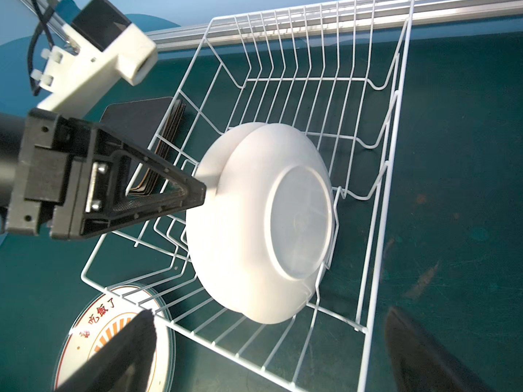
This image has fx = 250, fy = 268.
For a straight-on approach to the sunburst plate at 90,339, what lateral and vertical repositioning does the gripper need first? Give it in cm. Tell me briefly. -> Roughly 26.6 cm left and 28.9 cm down.
What's the remaining forward stroke to the sunburst plate at 90,339? Give it in cm. Tell me briefly. -> Still 17.5 cm.
